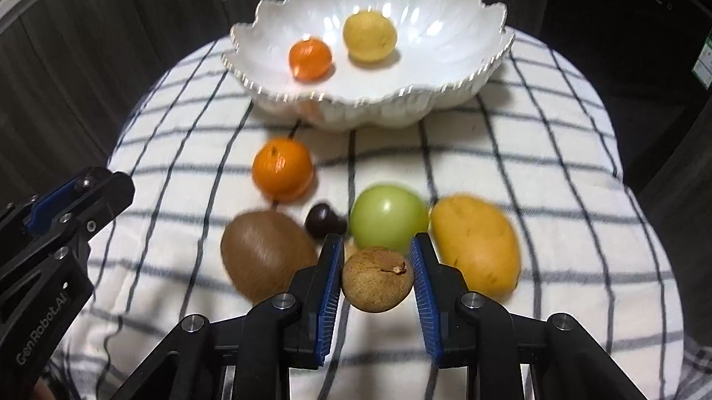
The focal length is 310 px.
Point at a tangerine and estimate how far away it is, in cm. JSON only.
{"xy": [283, 169], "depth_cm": 21.0}
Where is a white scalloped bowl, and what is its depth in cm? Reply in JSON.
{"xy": [451, 98], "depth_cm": 22.6}
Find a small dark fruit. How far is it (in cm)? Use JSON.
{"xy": [323, 220], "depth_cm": 19.4}
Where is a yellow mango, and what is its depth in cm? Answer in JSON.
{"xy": [476, 243], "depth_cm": 16.3}
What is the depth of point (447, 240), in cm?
17.4
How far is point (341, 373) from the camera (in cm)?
14.9
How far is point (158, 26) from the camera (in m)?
0.83
